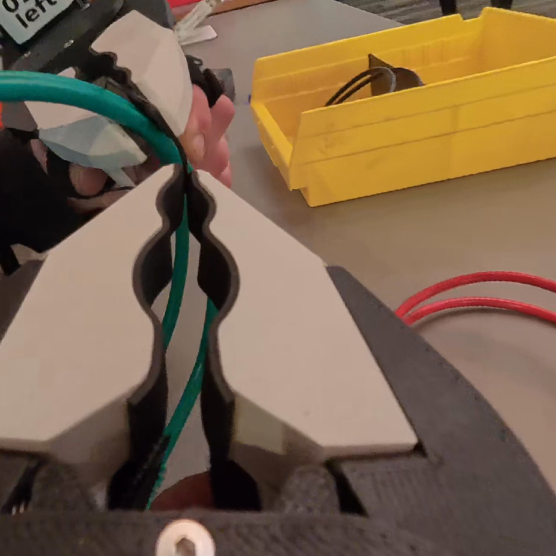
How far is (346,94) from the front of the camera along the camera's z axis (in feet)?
1.84

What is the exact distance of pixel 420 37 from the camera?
590 millimetres

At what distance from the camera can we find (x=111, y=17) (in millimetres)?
202

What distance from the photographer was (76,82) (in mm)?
123

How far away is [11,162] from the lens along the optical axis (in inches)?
12.52

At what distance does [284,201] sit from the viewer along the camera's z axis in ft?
1.62

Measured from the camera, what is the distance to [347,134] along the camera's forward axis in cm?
42.9

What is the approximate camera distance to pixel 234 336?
0.08m

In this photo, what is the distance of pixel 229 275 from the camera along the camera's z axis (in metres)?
0.10
